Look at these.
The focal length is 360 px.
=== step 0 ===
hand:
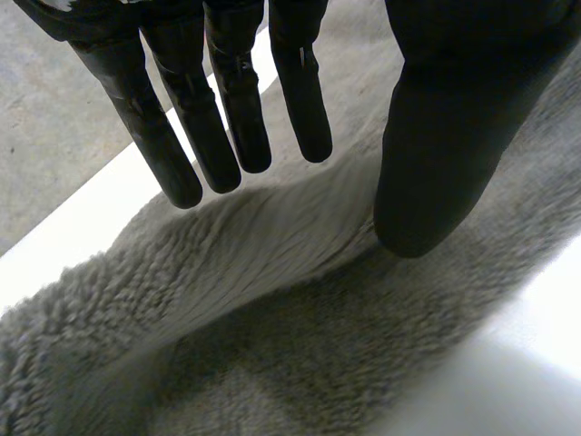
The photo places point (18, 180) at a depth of 536 mm.
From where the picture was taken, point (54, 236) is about 481 mm away.
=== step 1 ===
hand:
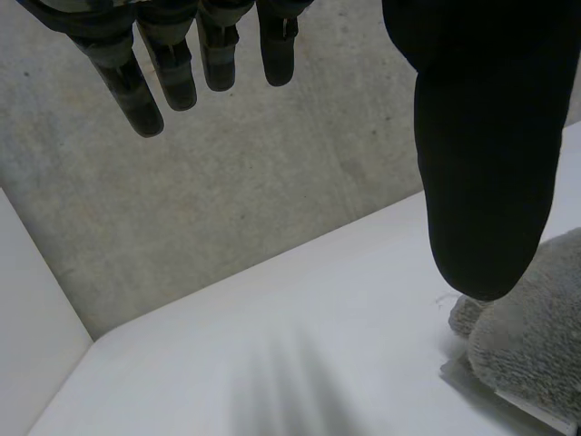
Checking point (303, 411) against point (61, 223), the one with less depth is point (303, 411).
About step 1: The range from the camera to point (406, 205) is 707 mm.
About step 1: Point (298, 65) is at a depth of 668 mm.
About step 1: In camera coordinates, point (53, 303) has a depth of 607 mm.
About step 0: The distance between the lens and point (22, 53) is 506 mm.
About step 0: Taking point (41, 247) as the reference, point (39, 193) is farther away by 82 mm.
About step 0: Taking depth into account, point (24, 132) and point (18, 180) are 72 mm apart.
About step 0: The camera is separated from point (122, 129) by 605 mm.
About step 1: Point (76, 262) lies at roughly 660 mm from the camera.
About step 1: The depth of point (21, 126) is 606 mm.
